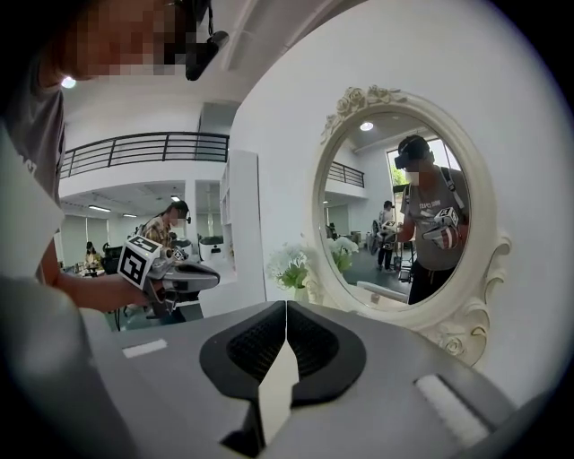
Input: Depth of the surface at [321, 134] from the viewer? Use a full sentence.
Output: Measured from the camera, the surface at [321, 134] is 15.9 in away.
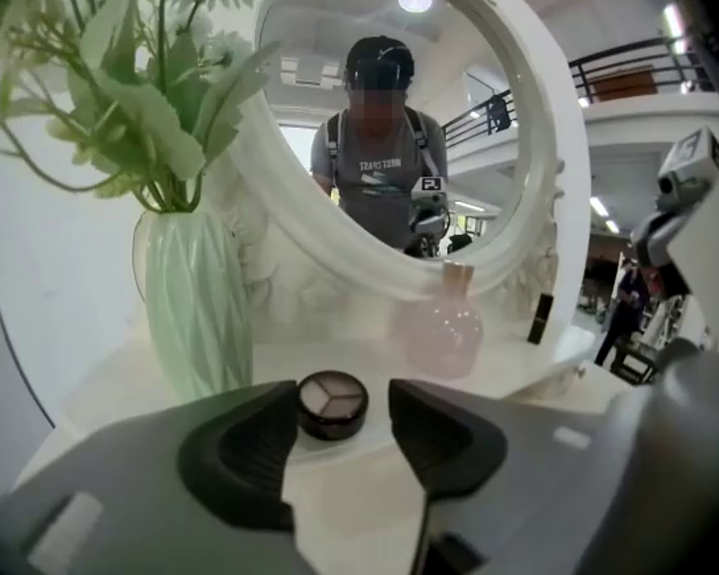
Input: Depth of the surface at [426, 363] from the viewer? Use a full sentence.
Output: Measured from the camera, the surface at [426, 363] is 7.0 in away.
